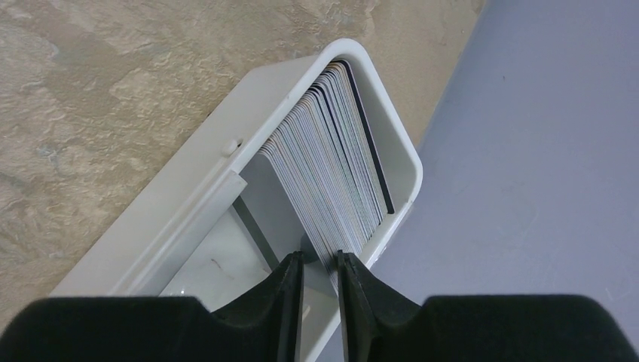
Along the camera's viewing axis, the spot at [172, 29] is 14cm out.
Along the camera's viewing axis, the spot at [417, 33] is 24cm out.
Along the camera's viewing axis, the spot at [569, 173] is 25cm out.
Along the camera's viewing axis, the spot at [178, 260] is 10cm out.
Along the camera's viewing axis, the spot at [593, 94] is 26cm out.
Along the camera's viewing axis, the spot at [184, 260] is 10cm out.
